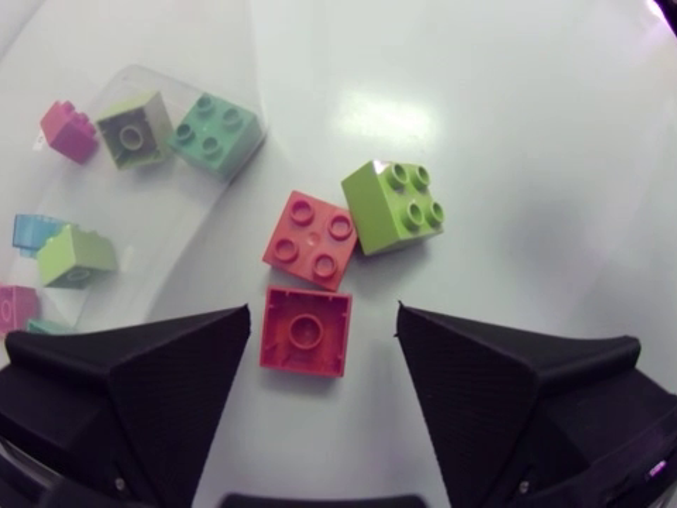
**What is the depth value of the spot at pixel (580, 270)? Answer in mm. Say it as you would aloud.**
one hundred forty millimetres

**Under 79 millimetres from the camera, the spot at pixel (289, 243)?**
no

**How much distance separates the camera from the red square duplo brick at (305, 332)? Answer in mm. Say it as you would aloud.**
one hundred twenty-one millimetres

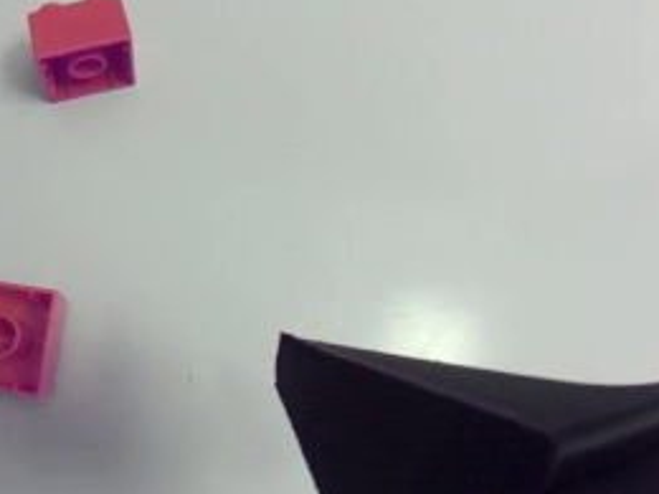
**What is the depth value of the red brick at (6, 333)? Answer in mm. Say it as you would aloud.**
one hundred forty-seven millimetres

**Under 100 millimetres from the camera, the spot at pixel (558, 39)?**
no

**How much distance separates the camera from the spot at pixel (356, 373)? Answer in mm. Say it as you would aloud.**
eighty-six millimetres

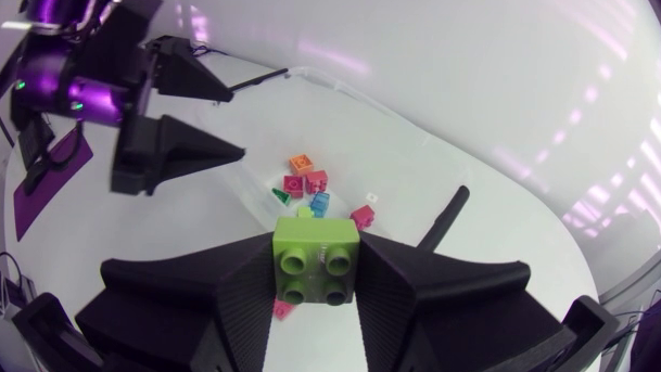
**What is the depth value of the spot at pixel (137, 179)? Answer in mm. Say it as you would aloud.**
one hundred six millimetres

**Under 900 millimetres from the camera, the spot at pixel (169, 182)?**
yes

**How much distance separates the camera from the lime-green plastic duplo brick at (317, 264)? Answer in mm. Say it as you would aloud.**
eighty-six millimetres

